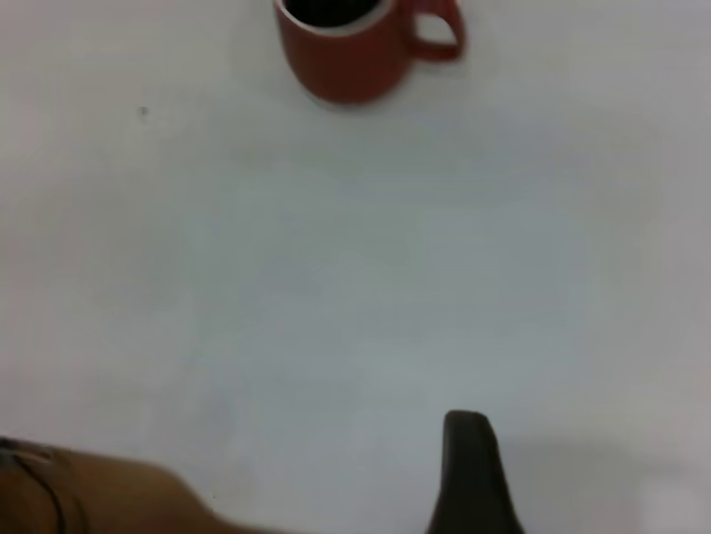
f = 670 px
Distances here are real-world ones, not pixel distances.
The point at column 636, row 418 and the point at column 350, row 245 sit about twenty-one centimetres from each other.
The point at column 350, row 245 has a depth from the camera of forty-six centimetres.
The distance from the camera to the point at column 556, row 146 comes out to forty-six centimetres.
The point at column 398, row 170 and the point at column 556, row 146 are eleven centimetres apart.
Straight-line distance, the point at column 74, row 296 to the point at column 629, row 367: thirty-seven centimetres.
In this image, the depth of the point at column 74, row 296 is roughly forty-seven centimetres.
